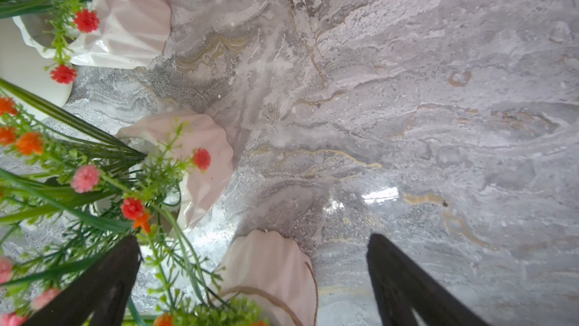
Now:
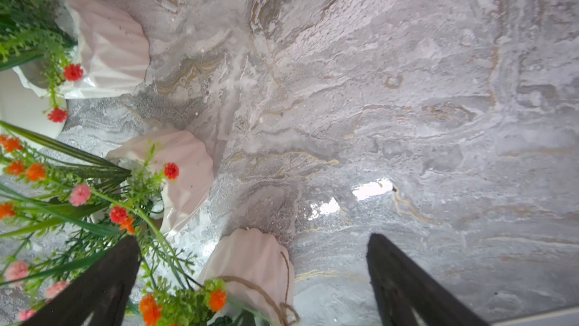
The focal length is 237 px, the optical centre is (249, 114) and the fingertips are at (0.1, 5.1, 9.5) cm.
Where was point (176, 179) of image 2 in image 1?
[206, 169]
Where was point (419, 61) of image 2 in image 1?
[494, 56]
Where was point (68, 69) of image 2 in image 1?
[80, 15]
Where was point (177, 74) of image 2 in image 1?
[200, 49]
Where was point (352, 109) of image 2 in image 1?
[405, 107]
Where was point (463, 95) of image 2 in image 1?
[546, 102]
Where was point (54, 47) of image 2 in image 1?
out of view
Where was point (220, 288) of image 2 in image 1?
[258, 318]
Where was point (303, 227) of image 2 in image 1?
[331, 236]
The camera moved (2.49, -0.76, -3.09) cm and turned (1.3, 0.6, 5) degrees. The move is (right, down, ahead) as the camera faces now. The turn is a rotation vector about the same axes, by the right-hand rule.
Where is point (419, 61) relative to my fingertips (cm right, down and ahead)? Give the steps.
Same point in image 1: (494, 56)
Lens distortion: small
With the camera's turn undone = (494, 56) rotated by (-1.3, -0.6, -5) degrees = (482, 42)
Shift in x = 482 - 419 = 63 px
Pixels from centre = 482 - 249 = 233 px
Depth = (focal length * move right - pixels from centre * move ahead) / shift = (237 * 2.49 - 233 * (-3.09)) / 63 = (590.13 - (-719.97)) / 63 = 1310.1 / 63 = 20.8 cm
Right of the camera ≈ 14.9 cm
Down from the camera ≈ -4.3 cm
From the fingertips = (right, down, depth) - fingertips = (14.9, -4.3, 20.8) - (0.1, 5.1, 9.5) = (14.8, -9.4, 11.3) cm
Would closing now pinch that exact spot? no
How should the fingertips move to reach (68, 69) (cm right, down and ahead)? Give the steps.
Same point in image 1: (80, 15)
Lens distortion: small
With the camera's turn undone = (80, 15) rotated by (-1.3, -0.6, -5) degrees = (70, 36)
Shift in y = 36 - 69 = -33 px
Pixels from centre = 36 - 114 = -78 px
Depth = (focal length * move down - pixels from centre * move ahead) / shift = (237 * (-0.76) - (-78) * (-3.09)) / (-33) = (-180.12 - 241.02) / (-33) = -421.14 / (-33) = 12.8 cm
Right of the camera = (x - centre x) * depth / focal length = (68 - 249) * 12.8 / 237 = -9.8 cm
Down from the camera = (y - centre y) * depth / focal length = (69 - 114) * 12.8 / 237 = -2.4 cm
From the fingertips = (right, down, depth) - fingertips = (-9.8, -2.4, 12.8) - (0.1, 5.1, 9.5) = (-9.9, -7.5, 3.3) cm
Would closing now pinch that exact spot? no
